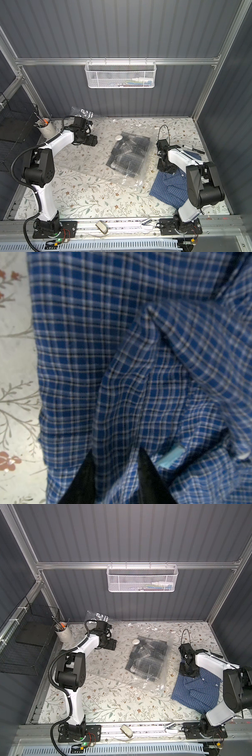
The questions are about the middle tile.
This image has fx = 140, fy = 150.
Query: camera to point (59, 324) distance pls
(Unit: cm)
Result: 6.9 cm.
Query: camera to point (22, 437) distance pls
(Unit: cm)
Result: 9.9 cm.
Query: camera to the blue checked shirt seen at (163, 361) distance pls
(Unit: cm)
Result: 7.9 cm.
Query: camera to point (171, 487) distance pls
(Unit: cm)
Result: 10.3 cm.
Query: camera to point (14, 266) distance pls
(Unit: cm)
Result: 7.4 cm.
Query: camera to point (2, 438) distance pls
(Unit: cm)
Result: 9.7 cm.
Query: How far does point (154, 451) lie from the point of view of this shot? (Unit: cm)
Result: 9.5 cm.
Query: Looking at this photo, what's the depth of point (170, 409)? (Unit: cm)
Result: 9.0 cm.
